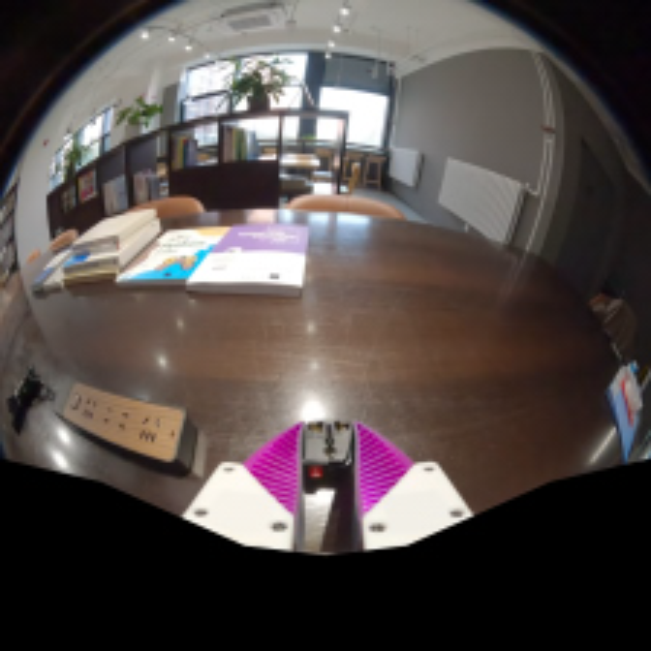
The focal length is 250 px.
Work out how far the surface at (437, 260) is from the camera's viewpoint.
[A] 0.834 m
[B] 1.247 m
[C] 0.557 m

[C] 0.557 m

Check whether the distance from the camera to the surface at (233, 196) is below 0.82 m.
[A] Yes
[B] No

[B] No

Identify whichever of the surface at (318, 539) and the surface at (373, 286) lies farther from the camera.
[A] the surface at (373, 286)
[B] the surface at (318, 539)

[A] the surface at (373, 286)

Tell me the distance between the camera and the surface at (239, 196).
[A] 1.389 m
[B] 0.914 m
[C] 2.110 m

[A] 1.389 m

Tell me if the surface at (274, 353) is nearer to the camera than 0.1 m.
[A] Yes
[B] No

[B] No

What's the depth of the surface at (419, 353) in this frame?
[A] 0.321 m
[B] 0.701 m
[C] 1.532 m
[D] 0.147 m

[A] 0.321 m

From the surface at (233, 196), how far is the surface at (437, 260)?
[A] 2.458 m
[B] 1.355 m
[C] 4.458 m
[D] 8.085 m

[B] 1.355 m

